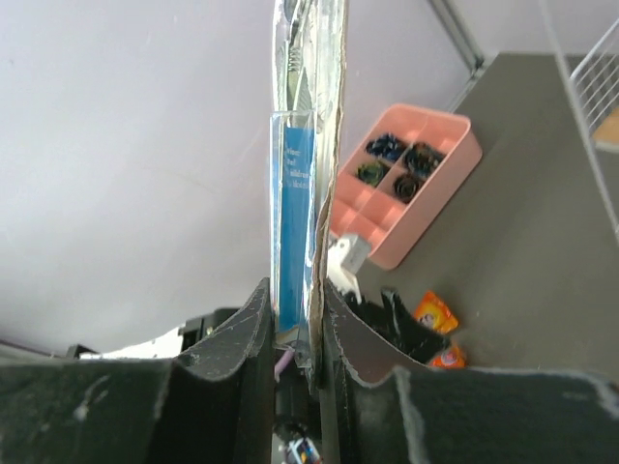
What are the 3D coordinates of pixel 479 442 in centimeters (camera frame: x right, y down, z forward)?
(1.3, 1.6, 3.0)

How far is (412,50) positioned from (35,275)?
0.844 m

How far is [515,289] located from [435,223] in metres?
0.194

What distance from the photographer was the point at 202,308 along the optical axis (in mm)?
836

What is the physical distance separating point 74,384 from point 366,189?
770mm

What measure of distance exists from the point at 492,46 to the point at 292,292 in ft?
2.901

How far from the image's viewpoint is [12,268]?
0.640 m

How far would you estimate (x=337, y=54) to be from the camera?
0.109 metres

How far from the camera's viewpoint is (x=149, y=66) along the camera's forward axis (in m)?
0.599

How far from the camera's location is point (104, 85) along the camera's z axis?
0.585 meters

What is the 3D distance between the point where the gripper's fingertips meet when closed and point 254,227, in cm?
66.8

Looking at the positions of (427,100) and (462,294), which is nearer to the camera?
(462,294)

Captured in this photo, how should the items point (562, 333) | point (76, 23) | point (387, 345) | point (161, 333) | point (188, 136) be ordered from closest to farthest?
point (387, 345) → point (562, 333) → point (76, 23) → point (188, 136) → point (161, 333)

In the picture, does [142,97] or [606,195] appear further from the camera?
[142,97]

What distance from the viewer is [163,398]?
0.103 ft

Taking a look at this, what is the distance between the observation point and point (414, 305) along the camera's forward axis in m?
0.649

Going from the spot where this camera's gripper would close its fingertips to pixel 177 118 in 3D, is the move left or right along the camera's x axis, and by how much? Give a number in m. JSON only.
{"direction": "left", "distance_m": 0.223}

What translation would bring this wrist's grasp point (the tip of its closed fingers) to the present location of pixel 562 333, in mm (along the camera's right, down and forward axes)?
(330, 107, 334)

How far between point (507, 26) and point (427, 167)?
0.317 meters

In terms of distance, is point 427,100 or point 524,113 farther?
point 427,100

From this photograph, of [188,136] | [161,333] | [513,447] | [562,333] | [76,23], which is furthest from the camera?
[161,333]

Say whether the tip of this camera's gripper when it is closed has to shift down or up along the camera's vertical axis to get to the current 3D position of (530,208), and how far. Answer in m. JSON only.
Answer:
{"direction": "up", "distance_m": 0.062}

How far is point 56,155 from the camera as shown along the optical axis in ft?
1.958

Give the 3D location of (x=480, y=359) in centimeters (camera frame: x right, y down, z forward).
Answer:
(24.4, 17.7, 53.8)

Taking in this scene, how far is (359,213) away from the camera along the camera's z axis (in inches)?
29.63

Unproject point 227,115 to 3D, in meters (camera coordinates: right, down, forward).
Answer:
(-0.148, -0.217, 0.683)

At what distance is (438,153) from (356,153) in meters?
0.200
